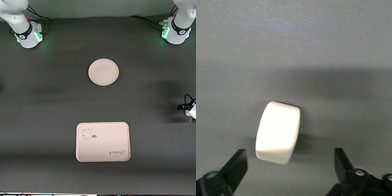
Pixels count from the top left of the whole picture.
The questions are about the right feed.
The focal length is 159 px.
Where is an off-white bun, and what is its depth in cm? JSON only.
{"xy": [278, 132], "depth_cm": 14.8}
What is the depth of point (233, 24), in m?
0.146
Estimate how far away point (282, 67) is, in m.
0.157
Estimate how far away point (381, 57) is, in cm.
14.9
